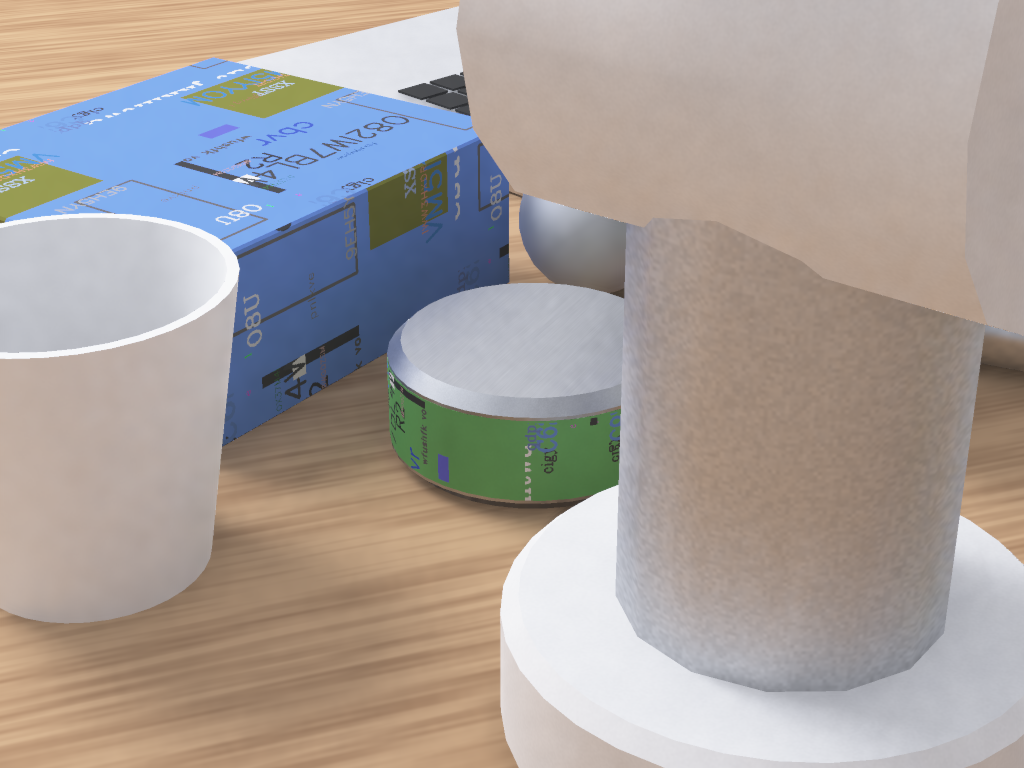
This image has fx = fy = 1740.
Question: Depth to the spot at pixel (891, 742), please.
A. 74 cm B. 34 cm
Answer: B

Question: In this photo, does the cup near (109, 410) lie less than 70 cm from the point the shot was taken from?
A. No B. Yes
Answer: B

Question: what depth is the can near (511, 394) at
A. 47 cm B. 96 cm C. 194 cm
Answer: A

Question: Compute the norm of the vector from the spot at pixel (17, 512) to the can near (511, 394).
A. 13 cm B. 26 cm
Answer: A

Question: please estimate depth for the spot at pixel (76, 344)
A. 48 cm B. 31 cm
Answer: A

